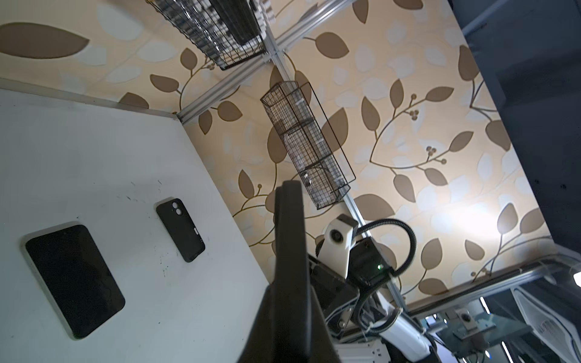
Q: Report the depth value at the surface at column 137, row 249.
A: 39.9 cm from the camera.
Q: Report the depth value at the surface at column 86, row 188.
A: 36.9 cm from the camera.
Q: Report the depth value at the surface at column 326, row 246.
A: 30.7 cm from the camera.
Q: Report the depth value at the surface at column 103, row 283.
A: 32.3 cm from the camera.
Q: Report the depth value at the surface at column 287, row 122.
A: 69.2 cm from the camera.
